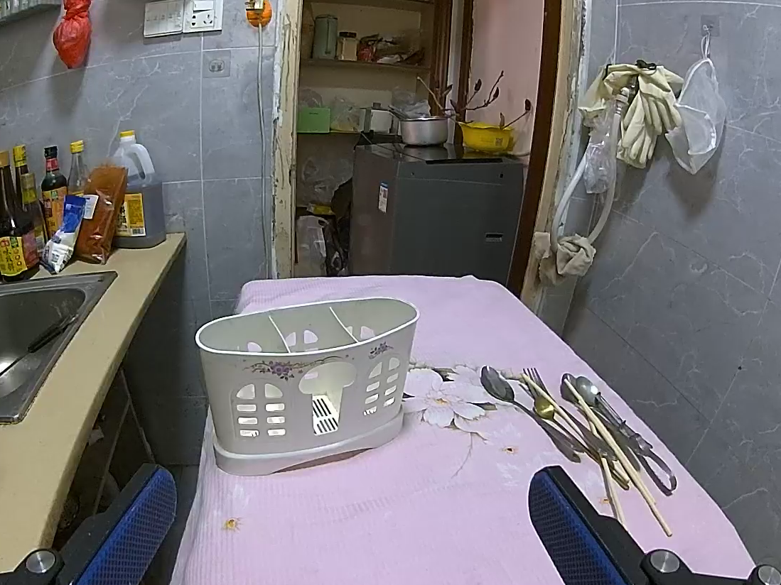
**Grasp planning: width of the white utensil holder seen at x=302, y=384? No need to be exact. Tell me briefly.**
Around 17 cm, I'd say.

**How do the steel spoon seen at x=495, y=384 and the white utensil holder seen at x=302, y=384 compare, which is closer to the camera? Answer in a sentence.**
That's the white utensil holder.

